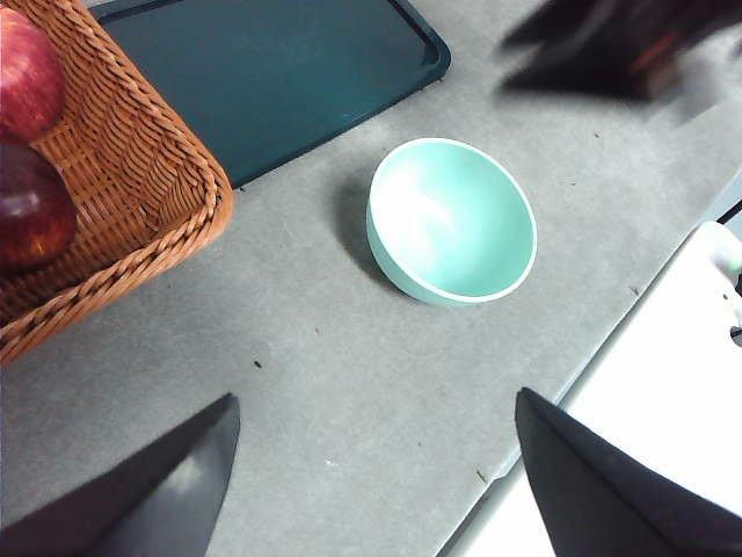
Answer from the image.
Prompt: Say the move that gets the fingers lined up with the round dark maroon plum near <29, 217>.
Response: Left 0.17 meters, up 0.01 meters.

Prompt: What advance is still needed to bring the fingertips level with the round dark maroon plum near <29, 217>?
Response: 0.14 meters.

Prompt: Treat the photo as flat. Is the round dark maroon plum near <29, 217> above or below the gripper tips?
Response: Above.

